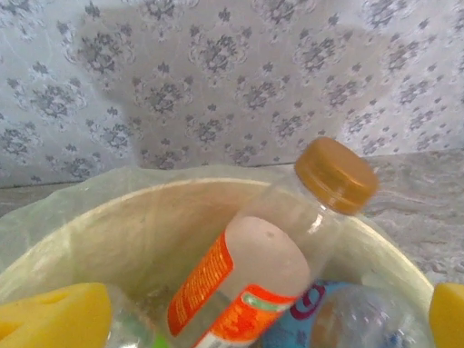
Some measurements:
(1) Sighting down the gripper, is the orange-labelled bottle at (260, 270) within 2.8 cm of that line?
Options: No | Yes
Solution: No
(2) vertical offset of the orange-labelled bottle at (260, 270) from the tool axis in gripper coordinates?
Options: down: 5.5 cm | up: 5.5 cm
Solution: down: 5.5 cm
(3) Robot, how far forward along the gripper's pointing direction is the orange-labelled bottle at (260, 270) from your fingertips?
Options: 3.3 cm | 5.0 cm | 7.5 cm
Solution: 7.5 cm
